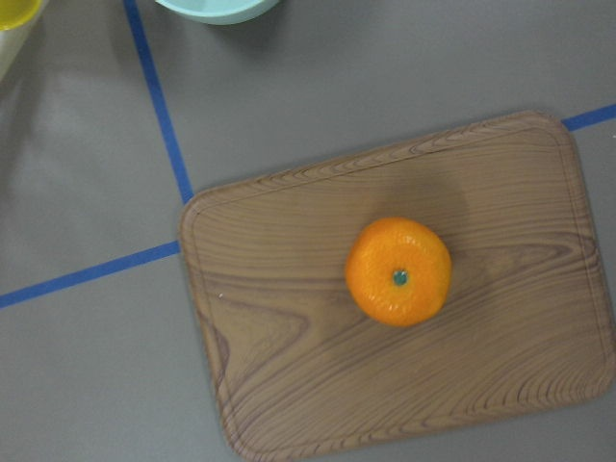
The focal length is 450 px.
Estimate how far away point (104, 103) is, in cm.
36.2
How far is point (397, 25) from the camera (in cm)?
34.2
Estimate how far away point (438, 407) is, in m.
0.336
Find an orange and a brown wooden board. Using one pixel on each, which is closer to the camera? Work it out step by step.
Orange: pixel (398, 262), depth ≈ 28.4 cm
Brown wooden board: pixel (313, 379), depth ≈ 34.2 cm
Compare the depths: 28.4 < 34.2
Closer to the camera: orange
